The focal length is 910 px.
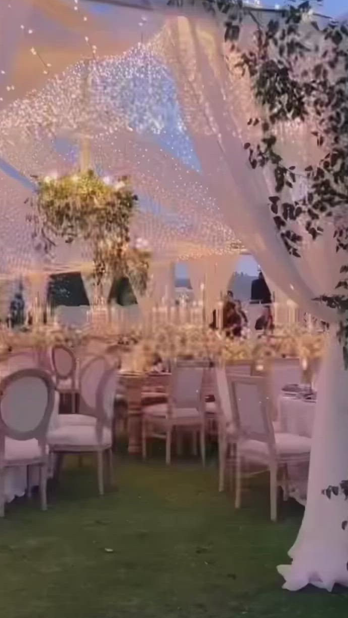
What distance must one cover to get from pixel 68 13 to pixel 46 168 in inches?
258

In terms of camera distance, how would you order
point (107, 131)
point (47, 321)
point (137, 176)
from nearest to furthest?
point (107, 131), point (137, 176), point (47, 321)

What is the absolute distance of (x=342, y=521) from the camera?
4.60m

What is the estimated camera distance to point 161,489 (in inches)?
280

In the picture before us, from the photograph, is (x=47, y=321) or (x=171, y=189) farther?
(x=47, y=321)

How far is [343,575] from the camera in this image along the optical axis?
4.62m

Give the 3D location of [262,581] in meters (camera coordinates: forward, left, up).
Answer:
(4.74, -0.45, -1.40)

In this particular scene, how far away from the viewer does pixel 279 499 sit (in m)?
6.69

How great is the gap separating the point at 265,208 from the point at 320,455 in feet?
4.29

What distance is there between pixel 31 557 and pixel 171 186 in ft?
23.6

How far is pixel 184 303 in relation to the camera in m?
18.6

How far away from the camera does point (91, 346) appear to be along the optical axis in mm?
10199

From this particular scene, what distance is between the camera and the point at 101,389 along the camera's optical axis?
23.5 feet

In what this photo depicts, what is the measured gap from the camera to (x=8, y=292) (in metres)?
7.23

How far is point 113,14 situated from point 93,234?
5.29 meters

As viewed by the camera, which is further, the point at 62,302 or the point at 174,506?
the point at 62,302

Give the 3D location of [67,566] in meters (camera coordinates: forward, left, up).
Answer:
(5.04, 0.59, -1.41)

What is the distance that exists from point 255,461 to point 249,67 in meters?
3.00

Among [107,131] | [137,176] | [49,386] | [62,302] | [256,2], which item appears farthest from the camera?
[62,302]

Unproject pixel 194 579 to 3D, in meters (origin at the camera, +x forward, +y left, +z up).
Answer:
(4.76, -0.11, -1.40)

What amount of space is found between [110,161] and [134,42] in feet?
19.1

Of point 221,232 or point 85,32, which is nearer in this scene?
point 85,32

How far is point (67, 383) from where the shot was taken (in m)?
10.5
